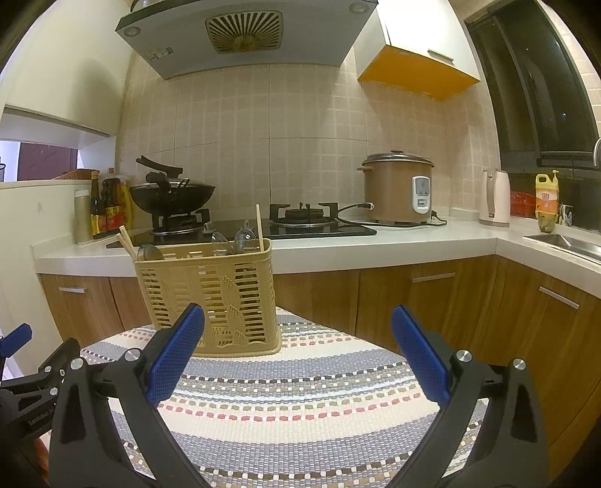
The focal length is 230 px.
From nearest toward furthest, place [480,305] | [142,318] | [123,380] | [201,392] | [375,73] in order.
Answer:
[123,380] < [201,392] < [142,318] < [480,305] < [375,73]

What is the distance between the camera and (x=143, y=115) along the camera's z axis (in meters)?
0.814

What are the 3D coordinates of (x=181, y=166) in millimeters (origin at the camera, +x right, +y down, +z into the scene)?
(-529, -352, 900)

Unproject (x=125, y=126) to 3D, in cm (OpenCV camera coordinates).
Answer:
(-88.6, -60.0, 80.9)

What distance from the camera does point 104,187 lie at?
69.3cm

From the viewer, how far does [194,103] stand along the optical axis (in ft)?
2.760

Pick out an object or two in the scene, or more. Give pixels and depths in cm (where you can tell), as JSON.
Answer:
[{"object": "brown rice cooker", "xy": [397, 189], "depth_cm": 67.7}, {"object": "tan slotted utensil basket", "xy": [214, 292], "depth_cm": 24.9}, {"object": "white kettle", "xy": [496, 196]}, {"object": "sink", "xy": [564, 242]}, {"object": "striped woven cloth", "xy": [300, 394], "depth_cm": 21.1}]

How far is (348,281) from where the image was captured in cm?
46.7

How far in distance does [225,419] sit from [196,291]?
0.485ft

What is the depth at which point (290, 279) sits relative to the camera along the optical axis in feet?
1.463

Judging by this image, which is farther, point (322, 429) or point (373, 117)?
point (373, 117)

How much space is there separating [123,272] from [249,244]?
0.340m

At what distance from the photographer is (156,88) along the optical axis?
0.789m

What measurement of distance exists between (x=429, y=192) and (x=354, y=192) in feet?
1.259

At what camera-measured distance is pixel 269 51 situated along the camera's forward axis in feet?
2.463

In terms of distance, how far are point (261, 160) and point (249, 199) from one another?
7.09 inches

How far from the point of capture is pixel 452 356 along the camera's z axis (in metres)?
0.063

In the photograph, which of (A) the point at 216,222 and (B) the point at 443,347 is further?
(A) the point at 216,222
